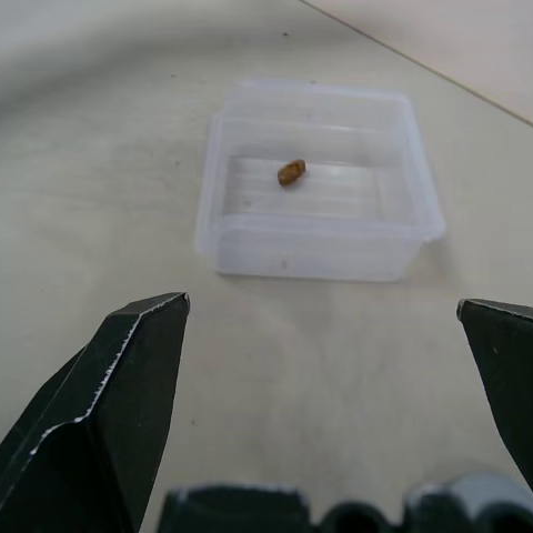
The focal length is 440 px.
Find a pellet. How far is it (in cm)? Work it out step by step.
Position in the image: (291, 172)
Edges: (279, 184), (304, 159)
Span in pixels = sqrt((304 - 279)^2 + (184 - 159)^2) = 35 px
Real span: about 2.1 cm
Distance = focal length * real span / span in pixels = 440 * 2.1 / 35 = 26.4 cm
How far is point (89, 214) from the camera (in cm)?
22.4
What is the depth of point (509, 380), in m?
0.083
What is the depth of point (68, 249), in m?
0.211
